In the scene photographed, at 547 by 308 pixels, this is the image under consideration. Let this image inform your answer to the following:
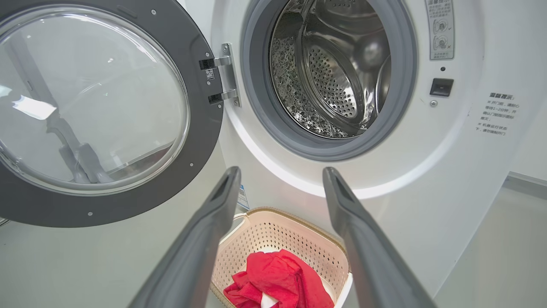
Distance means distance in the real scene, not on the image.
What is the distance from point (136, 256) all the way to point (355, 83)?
2.768ft

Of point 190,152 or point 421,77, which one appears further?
point 190,152

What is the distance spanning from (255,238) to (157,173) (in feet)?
0.971

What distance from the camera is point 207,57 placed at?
0.413 metres

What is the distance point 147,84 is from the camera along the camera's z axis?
34.7 cm

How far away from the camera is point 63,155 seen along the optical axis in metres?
0.300

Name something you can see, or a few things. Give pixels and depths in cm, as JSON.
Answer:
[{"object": "basket", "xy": [273, 231], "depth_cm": 54.9}]

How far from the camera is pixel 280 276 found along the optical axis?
37.3cm

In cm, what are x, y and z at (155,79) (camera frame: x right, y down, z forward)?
(-19.6, -12.2, 35.2)

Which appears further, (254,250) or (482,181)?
(254,250)

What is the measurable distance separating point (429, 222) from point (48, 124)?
1.875 feet

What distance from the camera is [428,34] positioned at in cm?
23.4

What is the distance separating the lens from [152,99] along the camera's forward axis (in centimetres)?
35.8

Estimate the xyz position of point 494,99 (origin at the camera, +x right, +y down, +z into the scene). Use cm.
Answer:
(23.2, -5.6, 21.1)

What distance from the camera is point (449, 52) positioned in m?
0.229

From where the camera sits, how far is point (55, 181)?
304 mm

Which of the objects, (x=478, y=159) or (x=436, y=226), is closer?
(x=478, y=159)

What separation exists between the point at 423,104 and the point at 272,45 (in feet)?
1.047
